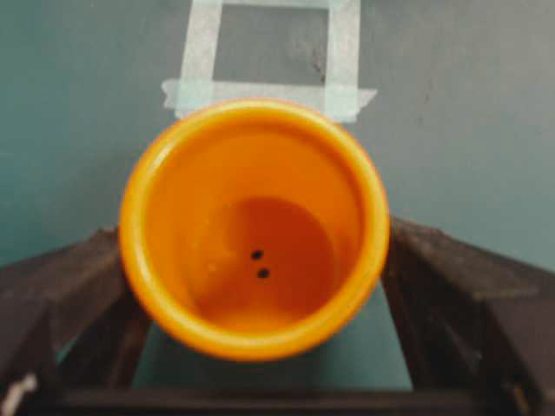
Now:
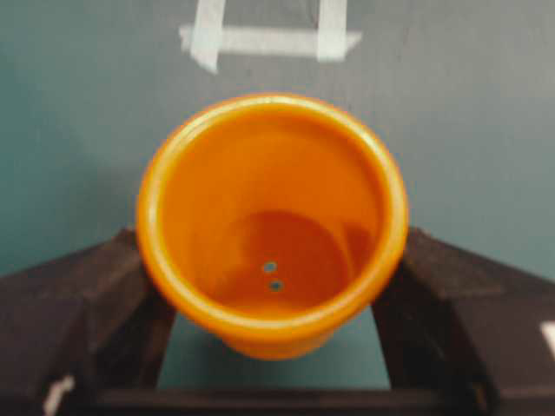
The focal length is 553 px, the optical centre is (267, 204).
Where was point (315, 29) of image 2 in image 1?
[322, 85]
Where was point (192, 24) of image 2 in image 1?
[177, 80]
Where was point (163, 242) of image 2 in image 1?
moved
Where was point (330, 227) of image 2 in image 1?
moved
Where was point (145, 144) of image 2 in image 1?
hidden
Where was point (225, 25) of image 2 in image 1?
[216, 81]
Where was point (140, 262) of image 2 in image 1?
on the gripper
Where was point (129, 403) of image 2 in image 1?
on the gripper
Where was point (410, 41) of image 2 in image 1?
[435, 101]
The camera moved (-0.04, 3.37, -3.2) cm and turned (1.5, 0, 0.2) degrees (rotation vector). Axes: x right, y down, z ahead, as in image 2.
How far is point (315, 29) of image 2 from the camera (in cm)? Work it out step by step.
Match in image 1: (322, 85)
Lens distortion: small
Corrected for the turn = (322, 85) rotated by (-1.5, 0, -0.2) degrees = (321, 100)
Disparity in y = 100 - 29 = 71 px
Pixels from centre = 100 - 204 = -104 px
Depth = (focal length * move down - pixels from centre * move ahead) / disparity = (553 * 3.37 - (-104) * (-3.2)) / 71 = (1863.61 - 332.8) / 71 = 1530.81 / 71 = 21.6 cm
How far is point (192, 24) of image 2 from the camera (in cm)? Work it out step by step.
Match in image 1: (177, 80)
Lens distortion: small
Corrected for the turn = (177, 80) rotated by (-1.5, 0, -0.2) degrees = (177, 95)
Disparity in y = 95 - 24 = 71 px
Pixels from centre = 95 - 204 = -109 px
Depth = (focal length * move down - pixels from centre * move ahead) / disparity = (553 * 3.37 - (-109) * (-3.2)) / 71 = (1863.61 - 348.8) / 71 = 1514.81 / 71 = 21.3 cm
